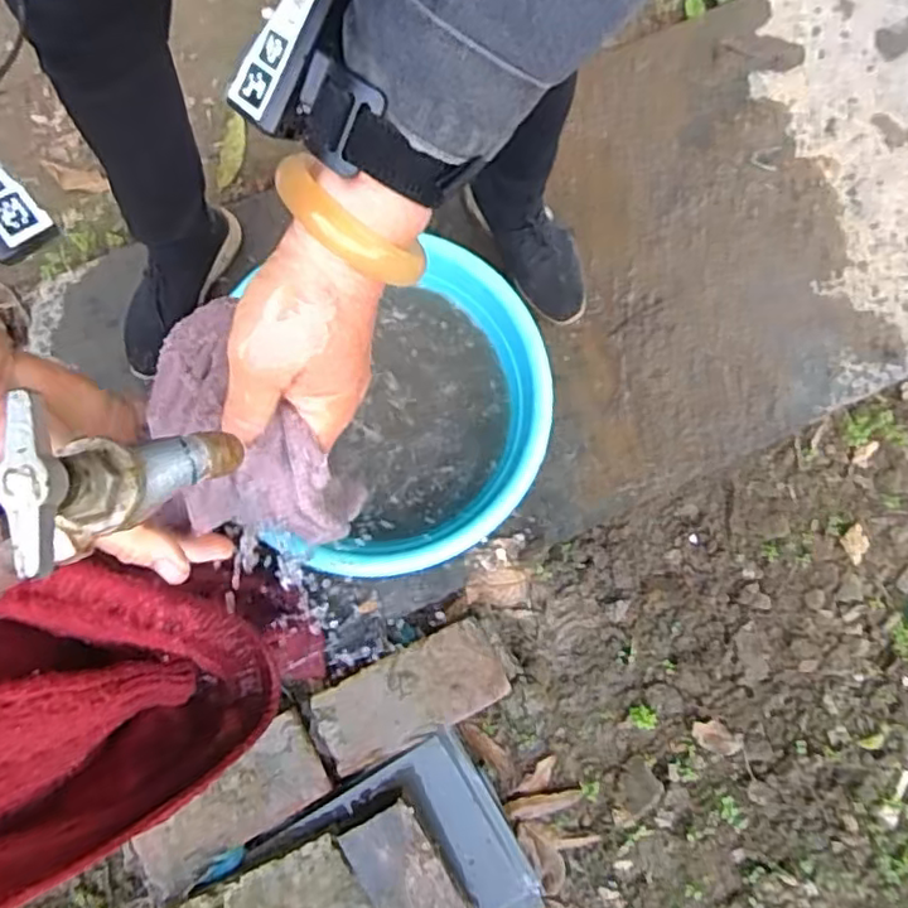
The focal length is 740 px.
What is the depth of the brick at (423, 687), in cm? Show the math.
Edge pixels: (324, 741), (502, 650)
Physical span ≈ 26.1 cm
Apparent span = sqrt((502 - 324)^2 + (741 - 650)^2) = 200 px
Depth = focal length * physical span / apparent span = 740 * 26.1 / 200 = 96.6 cm
